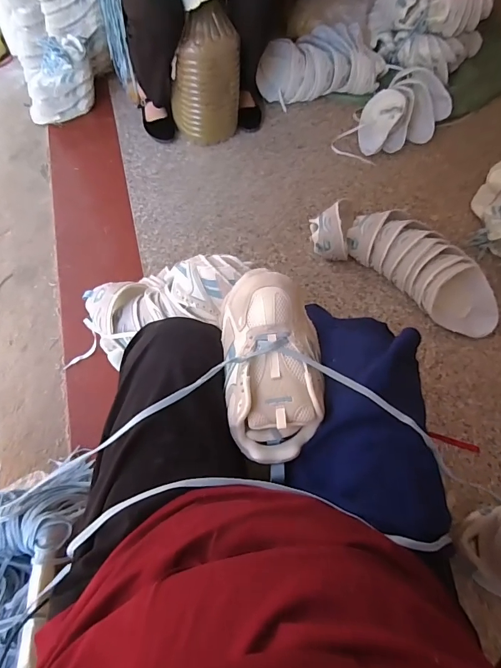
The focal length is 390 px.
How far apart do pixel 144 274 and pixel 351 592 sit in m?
0.88

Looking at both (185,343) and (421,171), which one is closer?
(185,343)

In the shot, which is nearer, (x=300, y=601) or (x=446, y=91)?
(x=300, y=601)

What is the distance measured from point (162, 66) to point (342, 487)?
1.13 meters

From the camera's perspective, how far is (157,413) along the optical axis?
42.3cm

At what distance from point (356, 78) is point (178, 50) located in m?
0.62

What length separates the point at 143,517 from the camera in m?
0.38

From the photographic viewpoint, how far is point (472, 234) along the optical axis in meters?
1.13

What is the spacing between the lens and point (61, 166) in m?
1.14

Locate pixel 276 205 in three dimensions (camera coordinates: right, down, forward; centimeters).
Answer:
(7.6, -38.0, 114.4)

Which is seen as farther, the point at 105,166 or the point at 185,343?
the point at 105,166

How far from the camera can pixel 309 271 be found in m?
1.06

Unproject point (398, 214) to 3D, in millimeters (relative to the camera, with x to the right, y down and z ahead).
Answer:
(383, -309, 1011)

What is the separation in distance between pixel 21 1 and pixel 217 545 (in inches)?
60.33

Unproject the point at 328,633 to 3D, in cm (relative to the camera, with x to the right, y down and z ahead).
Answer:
(4.7, 18.0, 23.6)

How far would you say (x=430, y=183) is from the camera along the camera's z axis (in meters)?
1.21

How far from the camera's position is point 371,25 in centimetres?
135.4

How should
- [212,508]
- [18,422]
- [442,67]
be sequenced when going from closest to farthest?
[212,508] < [18,422] < [442,67]

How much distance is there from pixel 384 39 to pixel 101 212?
1.14 metres

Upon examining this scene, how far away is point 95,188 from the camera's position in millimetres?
1115

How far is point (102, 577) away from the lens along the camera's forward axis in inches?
13.35

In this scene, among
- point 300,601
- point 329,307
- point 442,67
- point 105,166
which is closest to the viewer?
point 300,601

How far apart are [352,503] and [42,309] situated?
0.88m
